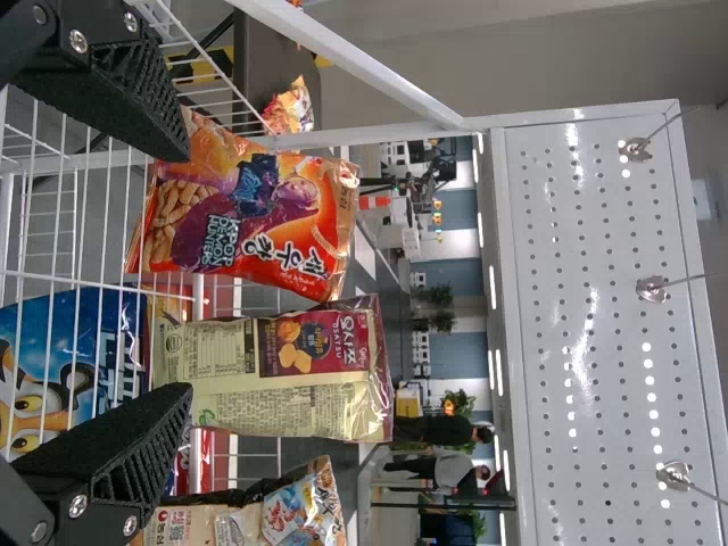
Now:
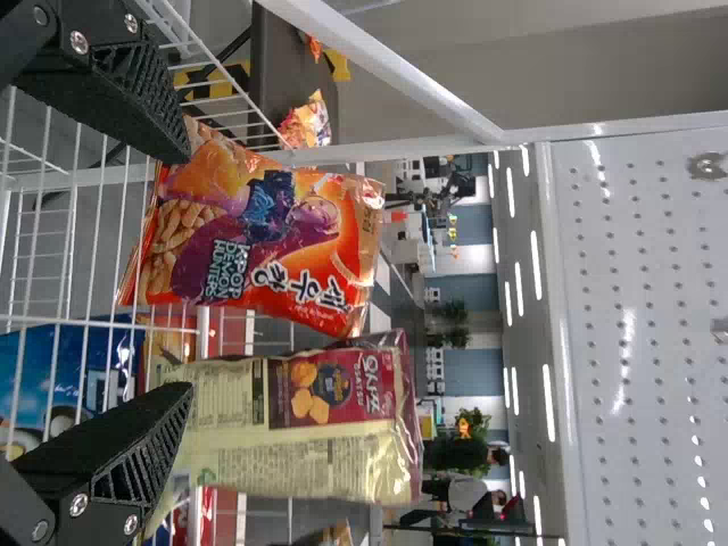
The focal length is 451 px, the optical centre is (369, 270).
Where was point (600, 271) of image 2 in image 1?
[544, 240]
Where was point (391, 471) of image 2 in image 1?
[366, 415]
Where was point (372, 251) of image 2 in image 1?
[348, 225]
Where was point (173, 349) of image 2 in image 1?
[173, 312]
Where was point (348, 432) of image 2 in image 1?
[328, 380]
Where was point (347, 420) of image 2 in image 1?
[327, 370]
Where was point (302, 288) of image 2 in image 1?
[286, 257]
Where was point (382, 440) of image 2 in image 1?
[358, 388]
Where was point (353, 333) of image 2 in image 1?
[332, 298]
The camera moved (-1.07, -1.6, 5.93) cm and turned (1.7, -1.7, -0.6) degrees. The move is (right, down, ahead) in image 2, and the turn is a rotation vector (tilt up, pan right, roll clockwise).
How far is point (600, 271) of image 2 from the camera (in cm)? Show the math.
Same point in image 1: (544, 240)
Lens distortion: small
With the camera's turn undone = (544, 240) rotated by (-1.7, 1.7, 0.6) degrees = (560, 255)
Disparity in x = 560 - 600 = -40 px
Pixels from centre = 560 - 369 = 191 px
Depth = (focal length * move right - pixels from centre * move ahead) / disparity = (451 * (-1.07) - 191 * 5.93) / (-40) = (-482.57 - 1132.63) / (-40) = -1615.2 / (-40) = 40.4 cm
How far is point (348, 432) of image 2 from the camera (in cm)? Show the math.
Same point in image 1: (328, 380)
Lens distortion: small
With the camera's turn undone = (328, 380) rotated by (-1.7, 1.7, 0.6) degrees = (340, 394)
Disparity in y = 394 - 432 = -38 px
Pixels from centre = 394 - 270 = 124 px
Depth = (focal length * move down - pixels from centre * move ahead) / disparity = (451 * (-1.6) - 124 * 5.93) / (-38) = (-721.6 - 735.32) / (-38) = -1456.92 / (-38) = 38.3 cm
